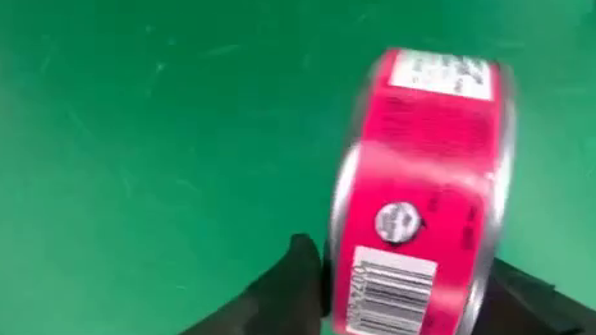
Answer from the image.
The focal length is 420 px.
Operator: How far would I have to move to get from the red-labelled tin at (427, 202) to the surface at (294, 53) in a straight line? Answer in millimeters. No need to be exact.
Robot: 115 millimeters.
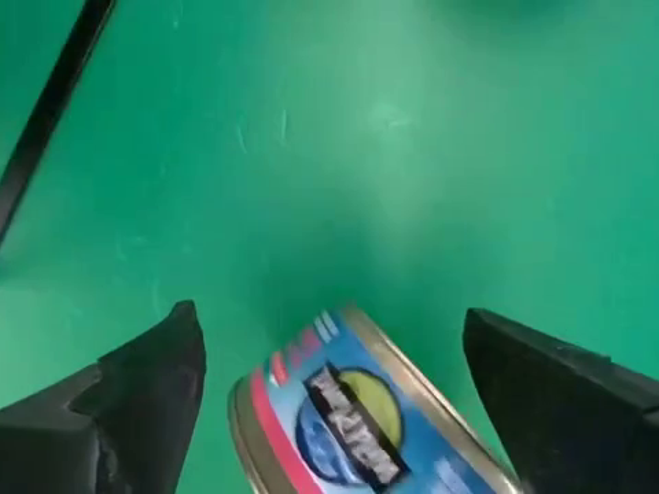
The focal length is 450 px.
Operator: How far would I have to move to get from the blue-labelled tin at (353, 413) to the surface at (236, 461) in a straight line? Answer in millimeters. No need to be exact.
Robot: 104 millimeters.
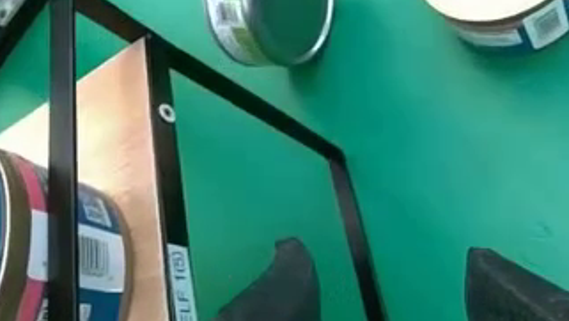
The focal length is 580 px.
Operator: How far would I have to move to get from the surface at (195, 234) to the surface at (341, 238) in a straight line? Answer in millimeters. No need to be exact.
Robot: 109 millimeters.
